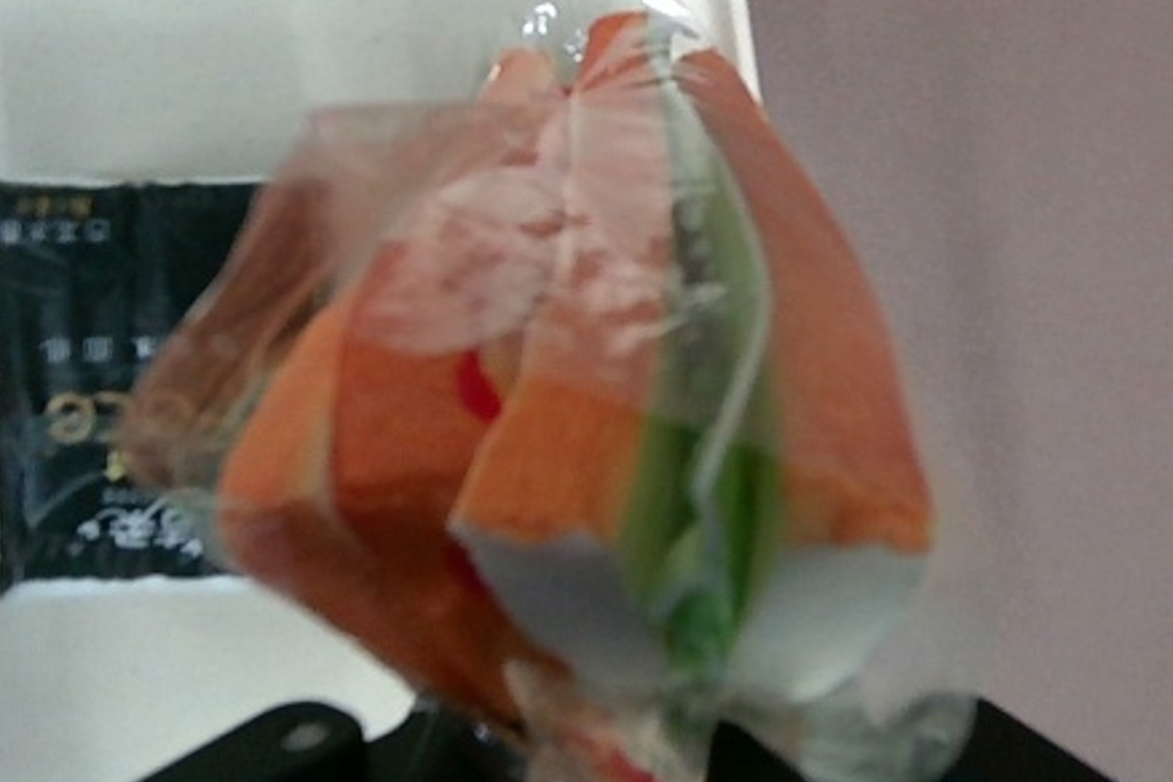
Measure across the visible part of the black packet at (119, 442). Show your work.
True span ≈ 6.7 cm
Edge pixels: (119, 186), (119, 582)
Apparent span = 582 − 186 = 396 px
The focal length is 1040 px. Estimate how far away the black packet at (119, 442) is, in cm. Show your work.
Depth = focal length × true span / apparent span = 1040 × 6.7 / 396 = 17.6 cm
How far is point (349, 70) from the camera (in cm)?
20.4
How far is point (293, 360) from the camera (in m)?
0.11
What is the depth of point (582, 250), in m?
0.12
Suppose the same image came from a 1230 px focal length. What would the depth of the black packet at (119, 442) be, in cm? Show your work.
Depth = focal length × true span / apparent span = 1230 × 6.7 / 396 = 20.8 cm
